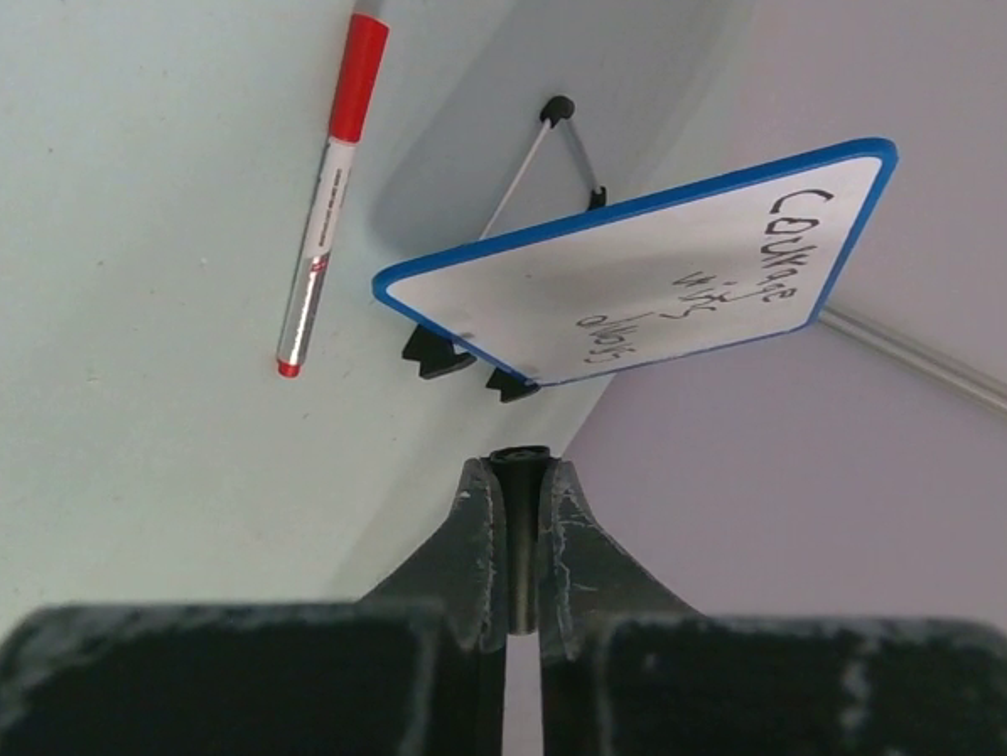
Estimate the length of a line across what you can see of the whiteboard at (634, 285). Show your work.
True size ~ 21.1 cm
Endpoints: (446, 336), (863, 225)
Size in pixels = sqrt((863 - 446)**2 + (336 - 225)**2) = 432 px
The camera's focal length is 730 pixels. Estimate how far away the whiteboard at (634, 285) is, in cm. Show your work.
Distance = focal length * true size / size in pixels = 730 * 21.1 / 432 = 35.7 cm
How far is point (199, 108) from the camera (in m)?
0.208
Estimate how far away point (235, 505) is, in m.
0.330
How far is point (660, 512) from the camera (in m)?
0.914
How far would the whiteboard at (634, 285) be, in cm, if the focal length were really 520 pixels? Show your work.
Distance = focal length * true size / size in pixels = 520 * 21.1 / 432 = 25.4 cm
